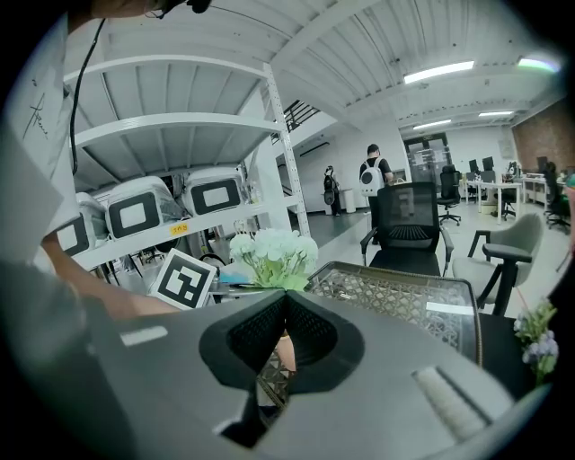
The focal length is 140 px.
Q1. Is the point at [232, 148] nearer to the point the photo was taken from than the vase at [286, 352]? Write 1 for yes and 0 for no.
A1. 0

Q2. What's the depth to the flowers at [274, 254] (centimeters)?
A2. 19.9cm

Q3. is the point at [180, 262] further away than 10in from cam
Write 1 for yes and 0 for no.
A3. 0

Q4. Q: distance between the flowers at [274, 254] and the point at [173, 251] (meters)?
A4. 0.135m

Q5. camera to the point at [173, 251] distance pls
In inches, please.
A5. 5.3in

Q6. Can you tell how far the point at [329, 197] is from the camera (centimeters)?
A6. 380.5cm

